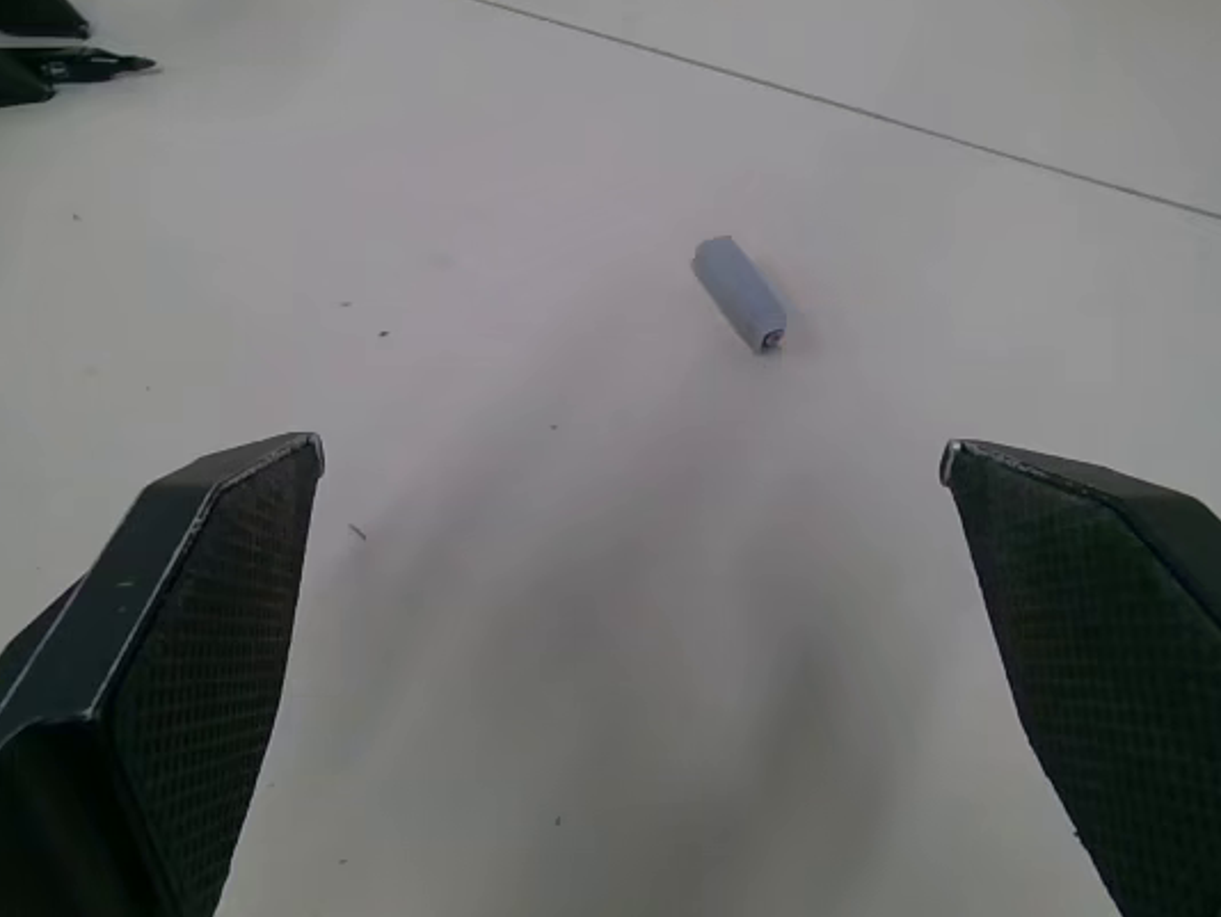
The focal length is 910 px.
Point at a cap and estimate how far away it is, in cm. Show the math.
Pixel: (739, 291)
Opposite edges: (721, 310), (765, 277)
Size in the image = sqrt((765 - 721)^2 + (310 - 277)^2) = 55 px
Actual size ≈ 1.3 cm
Depth = focal length * actual size / size in the image = 910 * 1.3 / 55 = 21.5 cm
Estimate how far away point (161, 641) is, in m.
0.06
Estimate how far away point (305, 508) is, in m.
0.10
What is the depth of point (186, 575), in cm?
6.7
